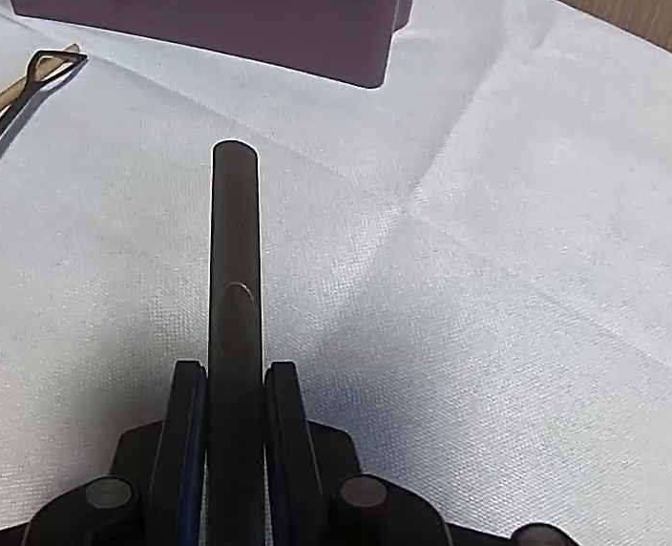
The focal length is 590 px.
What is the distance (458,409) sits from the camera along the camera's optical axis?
146 mm

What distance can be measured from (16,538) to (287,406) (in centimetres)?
5.1

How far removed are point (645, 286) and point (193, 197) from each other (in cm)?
14.8

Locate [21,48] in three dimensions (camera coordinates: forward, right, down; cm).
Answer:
(21.0, -13.1, -9.5)

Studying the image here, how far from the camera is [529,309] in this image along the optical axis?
0.164 meters

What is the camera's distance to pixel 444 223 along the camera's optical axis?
0.584ft

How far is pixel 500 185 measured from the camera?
190mm

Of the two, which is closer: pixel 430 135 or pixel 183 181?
pixel 183 181

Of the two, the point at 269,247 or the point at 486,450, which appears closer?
the point at 486,450

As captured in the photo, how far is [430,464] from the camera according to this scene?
0.449 ft

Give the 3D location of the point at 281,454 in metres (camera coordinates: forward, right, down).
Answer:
(0.090, -0.008, 0.029)

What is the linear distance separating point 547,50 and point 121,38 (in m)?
0.186

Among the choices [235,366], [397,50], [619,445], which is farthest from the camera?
[397,50]

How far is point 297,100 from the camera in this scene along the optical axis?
20.3cm

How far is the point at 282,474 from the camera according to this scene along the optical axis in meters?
0.086

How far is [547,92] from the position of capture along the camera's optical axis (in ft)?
0.726

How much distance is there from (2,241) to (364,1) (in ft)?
0.458
